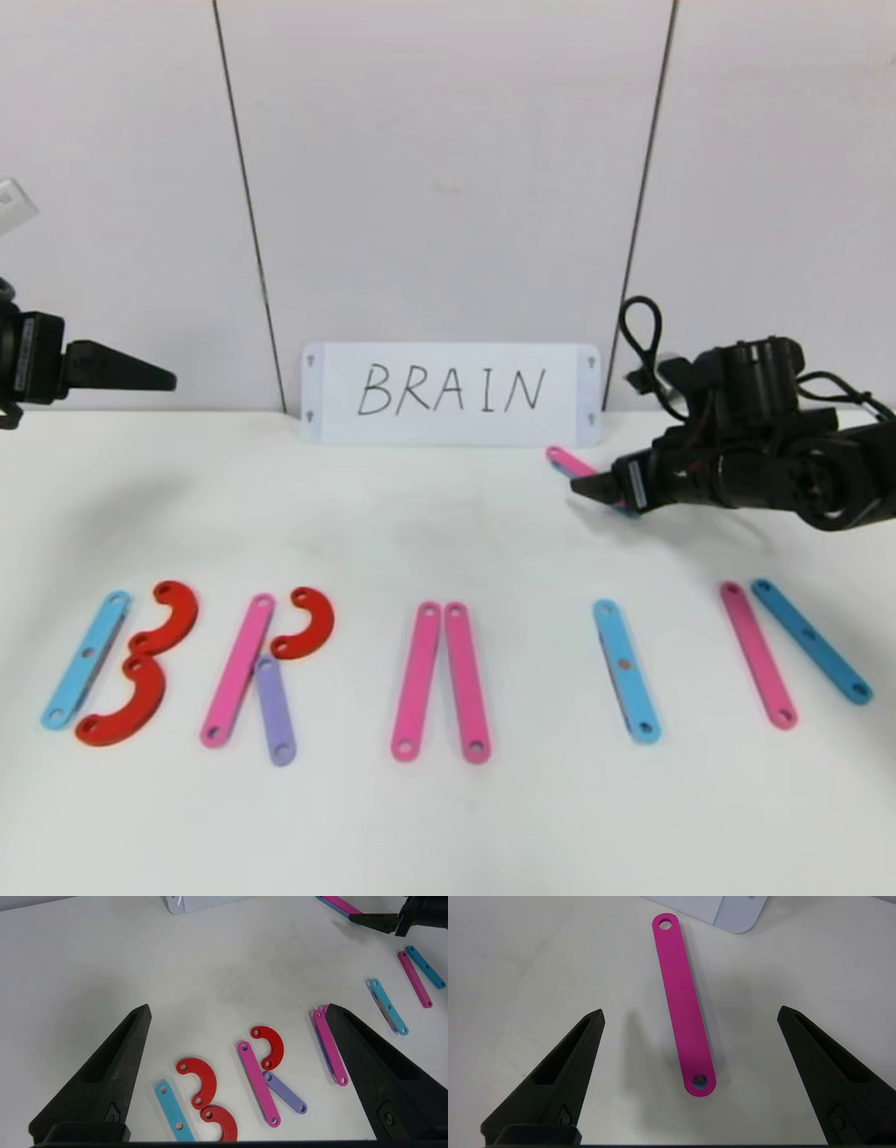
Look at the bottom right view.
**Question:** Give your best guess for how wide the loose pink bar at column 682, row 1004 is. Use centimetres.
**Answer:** About 2.0 cm, judging by the image.

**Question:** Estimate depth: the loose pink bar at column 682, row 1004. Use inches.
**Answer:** Its depth is about 5.9 in.

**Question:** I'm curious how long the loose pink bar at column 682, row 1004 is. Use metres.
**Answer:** 0.130 m.

